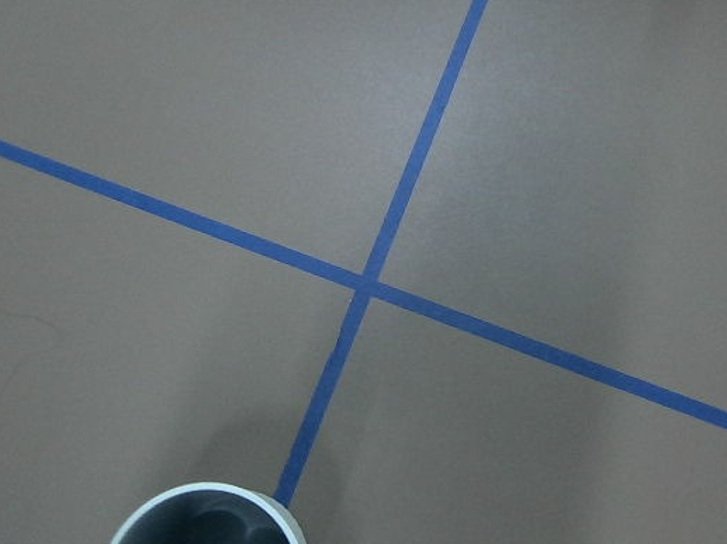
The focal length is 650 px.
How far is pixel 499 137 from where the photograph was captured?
0.417 meters

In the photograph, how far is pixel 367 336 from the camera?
0.375 m

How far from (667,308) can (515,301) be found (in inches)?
3.56

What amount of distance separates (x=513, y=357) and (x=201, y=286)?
0.186 m

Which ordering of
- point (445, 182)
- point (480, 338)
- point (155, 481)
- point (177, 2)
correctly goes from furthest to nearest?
point (177, 2) > point (445, 182) > point (480, 338) > point (155, 481)

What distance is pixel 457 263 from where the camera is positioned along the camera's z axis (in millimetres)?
390

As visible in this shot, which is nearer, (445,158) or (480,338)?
(480,338)

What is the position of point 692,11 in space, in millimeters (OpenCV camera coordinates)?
(227, -180, 452)

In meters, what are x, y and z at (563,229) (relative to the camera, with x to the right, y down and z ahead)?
(0.122, -0.026, 0.399)

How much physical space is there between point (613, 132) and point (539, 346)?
152 mm

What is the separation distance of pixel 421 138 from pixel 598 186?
0.115 m

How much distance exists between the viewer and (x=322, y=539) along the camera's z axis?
1.118ft

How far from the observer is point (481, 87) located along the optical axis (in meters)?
0.427

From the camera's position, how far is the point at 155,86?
1.373ft

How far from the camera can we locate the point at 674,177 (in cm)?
41.3

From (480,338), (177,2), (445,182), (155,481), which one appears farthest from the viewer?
(177,2)

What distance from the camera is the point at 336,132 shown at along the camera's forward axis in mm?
413

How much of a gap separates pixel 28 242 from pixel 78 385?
0.093 metres

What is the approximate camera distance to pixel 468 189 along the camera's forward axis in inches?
15.95

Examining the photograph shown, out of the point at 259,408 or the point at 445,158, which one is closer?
the point at 259,408

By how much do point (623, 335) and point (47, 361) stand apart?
1.084 feet

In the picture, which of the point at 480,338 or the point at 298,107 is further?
the point at 298,107

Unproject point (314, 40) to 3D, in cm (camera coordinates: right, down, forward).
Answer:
(-3.3, -15.4, 43.3)
